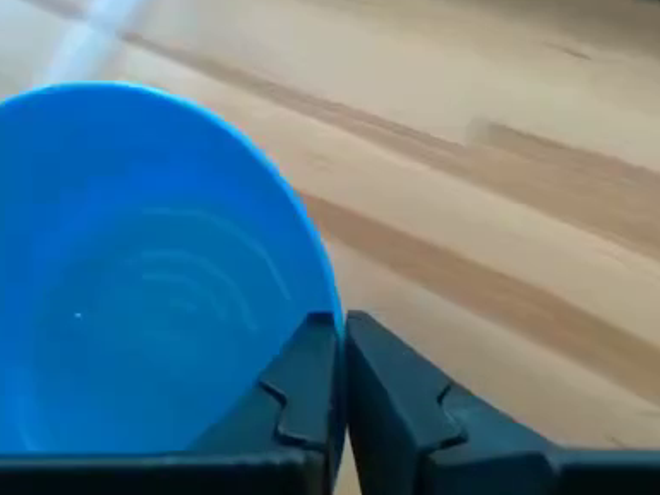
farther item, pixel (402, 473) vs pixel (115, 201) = pixel (115, 201)
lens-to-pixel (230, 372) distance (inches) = 5.4
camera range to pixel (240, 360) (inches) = 5.4
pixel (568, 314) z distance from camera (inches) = 8.0
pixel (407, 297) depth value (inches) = 8.6
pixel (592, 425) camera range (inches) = 7.5
